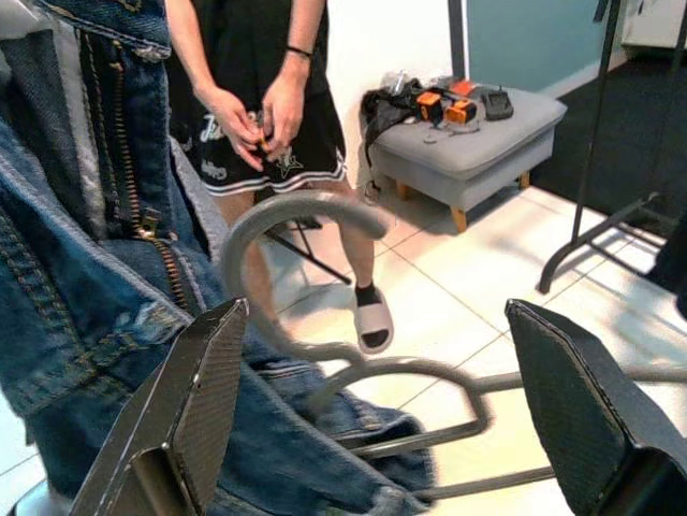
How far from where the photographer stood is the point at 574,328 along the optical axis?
9.5 cm

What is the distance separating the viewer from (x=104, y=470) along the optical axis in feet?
0.215

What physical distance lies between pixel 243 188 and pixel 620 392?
3.106 ft

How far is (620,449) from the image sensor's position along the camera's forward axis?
2.68 inches

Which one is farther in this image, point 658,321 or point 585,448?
point 658,321

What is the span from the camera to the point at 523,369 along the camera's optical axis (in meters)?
0.108

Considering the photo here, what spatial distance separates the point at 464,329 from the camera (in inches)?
45.76

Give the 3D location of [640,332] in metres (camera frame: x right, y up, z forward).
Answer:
(0.712, -0.191, 1.029)

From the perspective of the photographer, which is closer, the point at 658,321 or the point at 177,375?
the point at 177,375

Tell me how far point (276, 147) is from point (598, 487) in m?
0.812

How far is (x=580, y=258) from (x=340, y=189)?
73.7 centimetres

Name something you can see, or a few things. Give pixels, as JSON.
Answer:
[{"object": "grey ottoman", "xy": [472, 139]}, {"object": "grey wire hanger", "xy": [419, 366]}]

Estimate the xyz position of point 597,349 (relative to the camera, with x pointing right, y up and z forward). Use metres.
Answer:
(0.051, -0.019, 0.086)

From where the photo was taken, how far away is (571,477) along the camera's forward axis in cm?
8.2

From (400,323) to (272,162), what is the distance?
581 millimetres

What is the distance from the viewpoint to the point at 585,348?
0.279 ft

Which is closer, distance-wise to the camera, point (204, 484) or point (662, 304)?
point (204, 484)

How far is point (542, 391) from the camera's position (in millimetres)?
93
